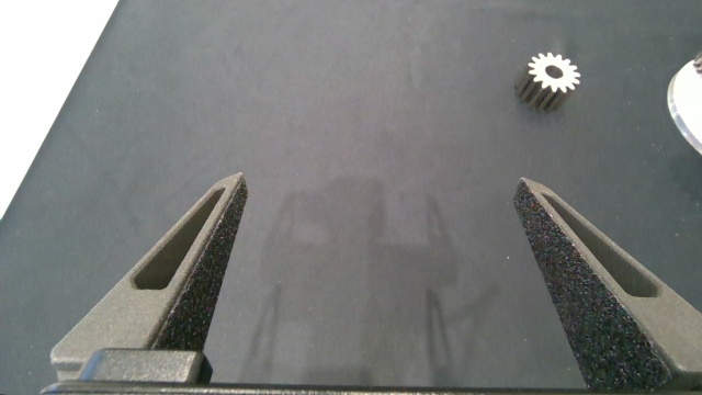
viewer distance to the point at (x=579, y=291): 9 centimetres.
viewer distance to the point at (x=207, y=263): 9 centimetres.
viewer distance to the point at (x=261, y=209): 26 centimetres.
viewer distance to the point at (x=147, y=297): 7 centimetres.
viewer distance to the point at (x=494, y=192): 27 centimetres.
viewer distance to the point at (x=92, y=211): 25 centimetres.
